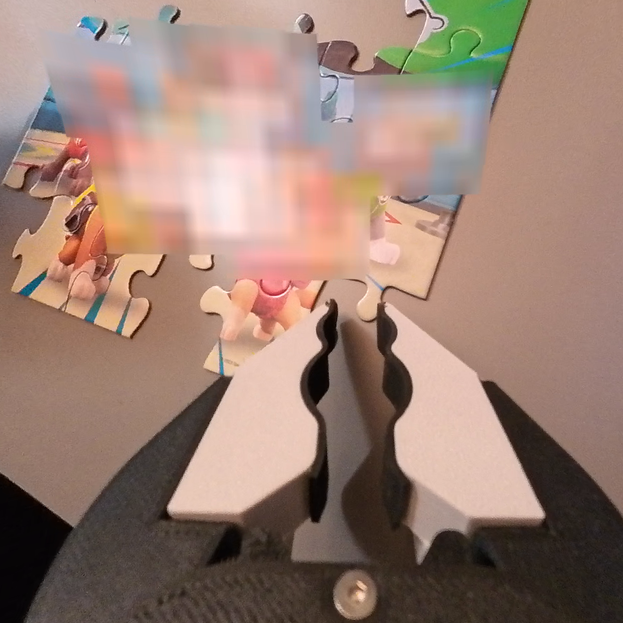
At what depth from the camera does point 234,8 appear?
231 millimetres

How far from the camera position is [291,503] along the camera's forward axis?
2.64 inches

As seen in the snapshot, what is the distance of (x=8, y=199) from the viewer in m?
0.254

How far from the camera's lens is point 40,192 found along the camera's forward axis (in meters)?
0.246

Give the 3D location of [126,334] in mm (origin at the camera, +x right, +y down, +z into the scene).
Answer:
(-88, 14, 197)

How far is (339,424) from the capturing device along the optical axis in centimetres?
14.8

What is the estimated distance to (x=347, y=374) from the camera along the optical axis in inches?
5.99

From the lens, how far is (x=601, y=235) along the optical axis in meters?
0.131

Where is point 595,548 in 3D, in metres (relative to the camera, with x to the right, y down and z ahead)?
(0.045, 0.038, 0.050)

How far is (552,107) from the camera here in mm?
151

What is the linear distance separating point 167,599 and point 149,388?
0.146 metres

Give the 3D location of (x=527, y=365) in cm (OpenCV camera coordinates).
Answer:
(8.3, 2.2, 12.8)

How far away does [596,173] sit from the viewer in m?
0.138
